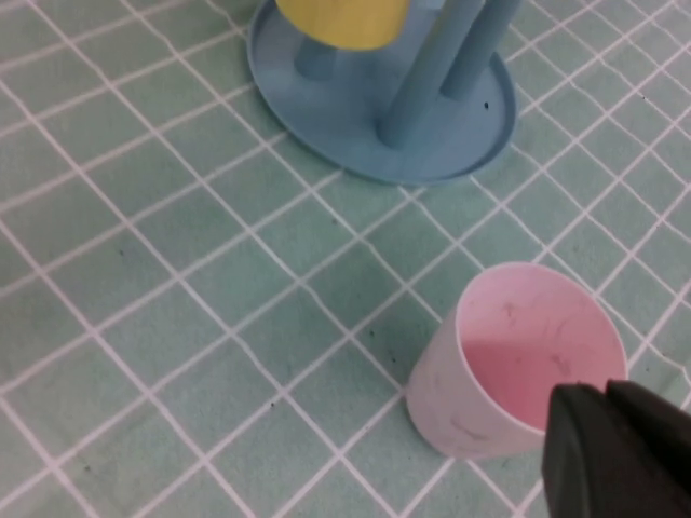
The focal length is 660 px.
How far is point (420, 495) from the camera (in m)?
0.314
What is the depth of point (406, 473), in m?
0.318
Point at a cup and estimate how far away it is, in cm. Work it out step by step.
Pixel: (524, 331)
Opposite edges: (419, 430), (590, 296)
Apparent span = √((590 − 419)² + (430 − 296)²) = 217 px
Physical span ≈ 10.1 cm
Distance from the camera = focal length × physical span / apparent span = 660 × 10.1 / 217 = 30.7 cm
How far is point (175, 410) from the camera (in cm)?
29.8
